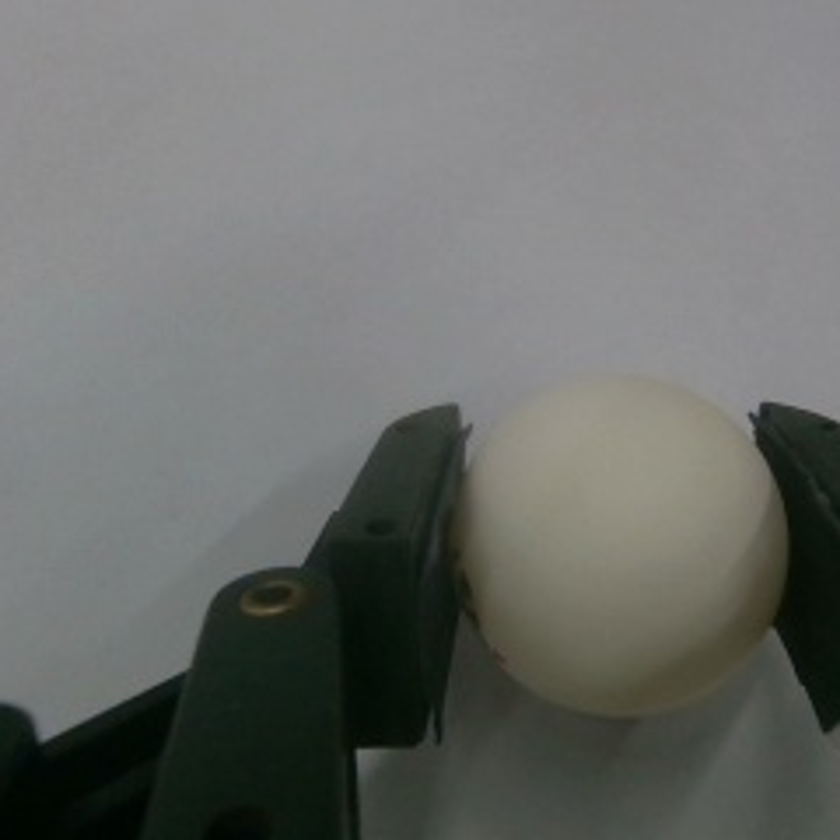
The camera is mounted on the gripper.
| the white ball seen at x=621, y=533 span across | 3 cm |
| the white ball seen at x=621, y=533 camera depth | 7 cm |
